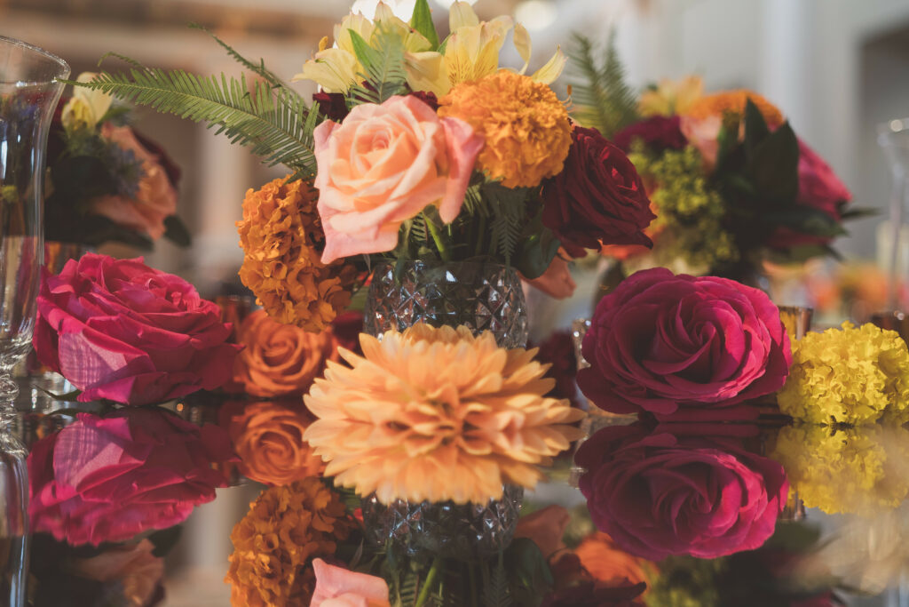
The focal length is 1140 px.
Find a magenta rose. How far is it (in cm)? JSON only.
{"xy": [683, 344], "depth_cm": 52.3}
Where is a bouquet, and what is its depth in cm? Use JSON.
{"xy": [715, 172], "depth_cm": 76.3}
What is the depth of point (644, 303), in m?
0.532
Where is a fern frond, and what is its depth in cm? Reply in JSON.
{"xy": [227, 110], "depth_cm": 52.9}
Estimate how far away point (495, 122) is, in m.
0.460
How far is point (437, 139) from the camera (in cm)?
45.8
